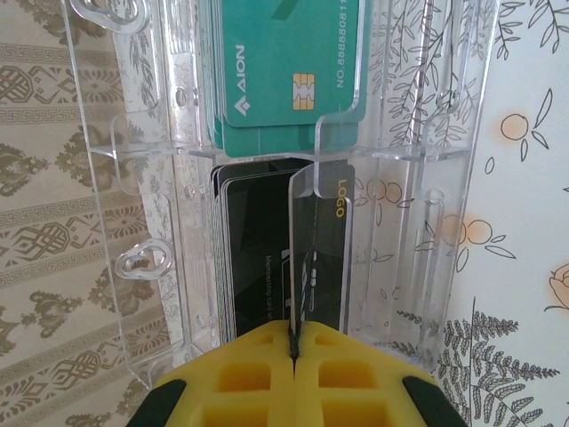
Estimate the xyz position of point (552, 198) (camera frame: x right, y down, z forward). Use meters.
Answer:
(0.087, -0.005, 0.112)

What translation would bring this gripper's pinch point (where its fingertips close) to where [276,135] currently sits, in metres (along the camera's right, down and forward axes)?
(-0.005, -0.059, 0.015)

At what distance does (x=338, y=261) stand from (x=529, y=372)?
0.269 feet

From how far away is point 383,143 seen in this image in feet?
0.488

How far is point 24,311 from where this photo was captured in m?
0.322

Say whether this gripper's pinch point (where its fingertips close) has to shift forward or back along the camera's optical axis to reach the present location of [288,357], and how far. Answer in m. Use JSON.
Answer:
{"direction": "back", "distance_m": 0.022}

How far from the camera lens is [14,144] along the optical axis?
305 millimetres

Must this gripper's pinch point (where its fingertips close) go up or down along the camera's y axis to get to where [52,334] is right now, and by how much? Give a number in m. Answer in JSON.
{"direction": "down", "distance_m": 0.085}

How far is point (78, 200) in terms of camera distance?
0.344m

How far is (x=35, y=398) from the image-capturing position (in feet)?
1.097

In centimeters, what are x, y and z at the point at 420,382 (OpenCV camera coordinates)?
(2.4, 3.0, 6.1)

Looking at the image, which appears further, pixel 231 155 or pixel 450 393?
pixel 450 393

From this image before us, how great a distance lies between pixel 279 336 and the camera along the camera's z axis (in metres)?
0.081

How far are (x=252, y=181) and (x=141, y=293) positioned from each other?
0.345 meters

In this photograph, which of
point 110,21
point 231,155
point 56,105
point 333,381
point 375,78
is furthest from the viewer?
point 56,105

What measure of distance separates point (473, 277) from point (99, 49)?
38.6 centimetres

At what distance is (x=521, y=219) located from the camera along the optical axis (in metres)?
0.119

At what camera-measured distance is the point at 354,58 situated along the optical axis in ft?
0.381

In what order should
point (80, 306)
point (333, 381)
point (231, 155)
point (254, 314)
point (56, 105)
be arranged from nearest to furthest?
point (333, 381)
point (231, 155)
point (254, 314)
point (56, 105)
point (80, 306)

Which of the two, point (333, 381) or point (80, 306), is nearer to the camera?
point (333, 381)

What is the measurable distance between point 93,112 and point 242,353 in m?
0.355

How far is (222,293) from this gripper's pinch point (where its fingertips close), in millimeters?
35

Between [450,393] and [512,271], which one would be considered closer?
[512,271]

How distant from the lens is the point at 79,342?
1.172ft

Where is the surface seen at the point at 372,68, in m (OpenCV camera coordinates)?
(0.035, -0.061, 0.144)

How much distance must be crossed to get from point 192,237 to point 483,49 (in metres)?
0.239

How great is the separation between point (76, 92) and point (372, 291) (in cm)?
33.7
